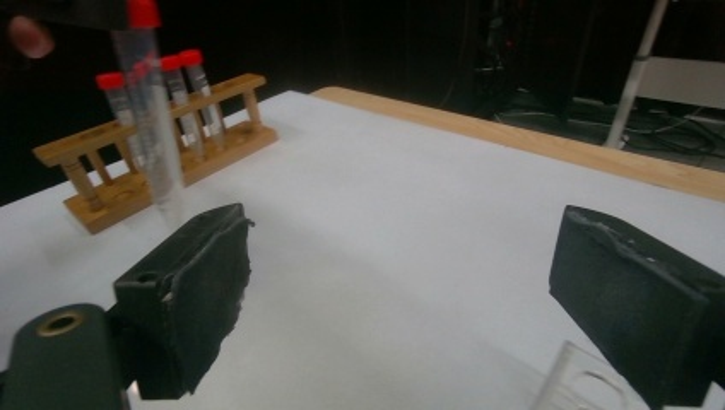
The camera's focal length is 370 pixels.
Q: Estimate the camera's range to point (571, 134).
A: 1.723 m
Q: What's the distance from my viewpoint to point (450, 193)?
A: 0.370 m
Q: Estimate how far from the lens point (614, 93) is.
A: 1.810 m
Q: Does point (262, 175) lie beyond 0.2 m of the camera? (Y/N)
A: Y
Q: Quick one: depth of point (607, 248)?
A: 0.075 m
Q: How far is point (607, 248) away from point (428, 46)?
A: 1.558 m
